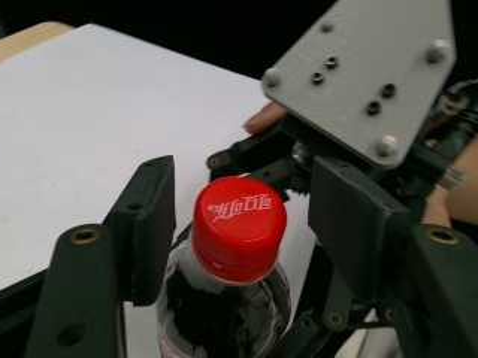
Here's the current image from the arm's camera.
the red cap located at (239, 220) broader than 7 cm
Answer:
no
